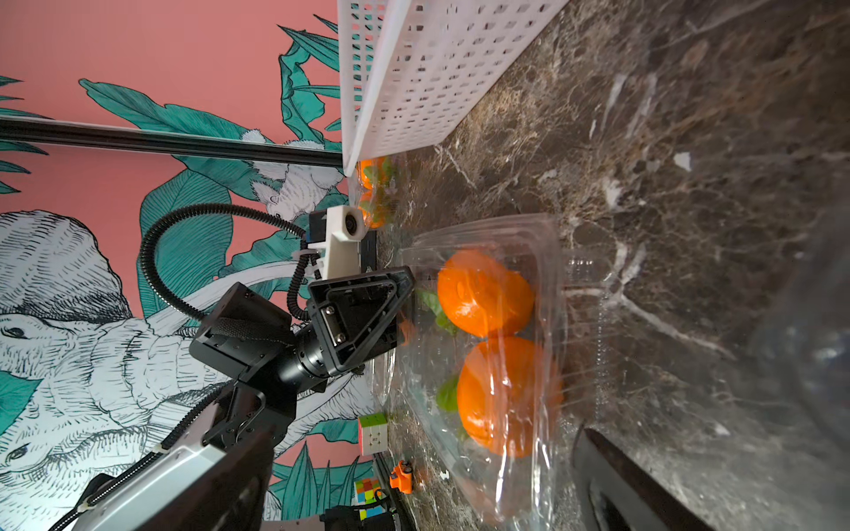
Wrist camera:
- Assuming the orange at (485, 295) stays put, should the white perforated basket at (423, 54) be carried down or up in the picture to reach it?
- down
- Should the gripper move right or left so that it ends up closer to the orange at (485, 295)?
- right
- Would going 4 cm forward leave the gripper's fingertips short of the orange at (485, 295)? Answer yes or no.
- yes
